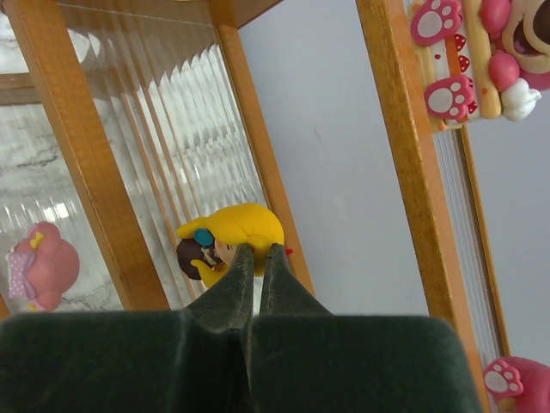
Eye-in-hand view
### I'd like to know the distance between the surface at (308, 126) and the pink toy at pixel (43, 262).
About 37.5 cm, straight-line.

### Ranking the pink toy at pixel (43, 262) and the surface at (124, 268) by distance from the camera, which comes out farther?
It's the pink toy at pixel (43, 262).

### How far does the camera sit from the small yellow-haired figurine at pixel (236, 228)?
About 14.9 cm.

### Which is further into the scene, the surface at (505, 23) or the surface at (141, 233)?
The surface at (141, 233) is further.

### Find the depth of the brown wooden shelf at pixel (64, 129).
Roughly 15.1 cm from the viewpoint.

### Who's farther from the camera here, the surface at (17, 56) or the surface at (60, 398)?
Looks like the surface at (17, 56).

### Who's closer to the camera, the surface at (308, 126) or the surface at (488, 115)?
The surface at (488, 115) is nearer the lens.

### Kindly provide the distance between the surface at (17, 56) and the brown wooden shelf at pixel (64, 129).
Just about 19.6 cm.

